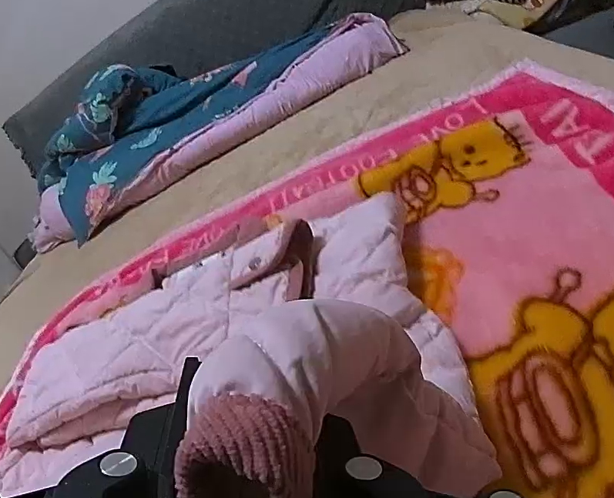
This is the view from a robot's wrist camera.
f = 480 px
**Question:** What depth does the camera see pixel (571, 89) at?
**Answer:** From the lens, pixel (571, 89) is about 21.6 in away.

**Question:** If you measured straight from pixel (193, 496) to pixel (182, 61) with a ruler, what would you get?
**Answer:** The straight-line distance between pixel (193, 496) and pixel (182, 61) is 86.2 in.

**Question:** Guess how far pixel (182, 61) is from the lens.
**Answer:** Pixel (182, 61) sits 78.3 in from the camera.

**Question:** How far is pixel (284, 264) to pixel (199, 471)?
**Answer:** The vector from pixel (284, 264) to pixel (199, 471) has a length of 15.0 in.

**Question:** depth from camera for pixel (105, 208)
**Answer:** From the viewpoint of this photo, pixel (105, 208) is 56.8 in away.

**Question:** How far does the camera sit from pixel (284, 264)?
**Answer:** The camera is separated from pixel (284, 264) by 17.6 in.

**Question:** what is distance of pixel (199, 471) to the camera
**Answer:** The photo places pixel (199, 471) at a depth of 2.7 in.

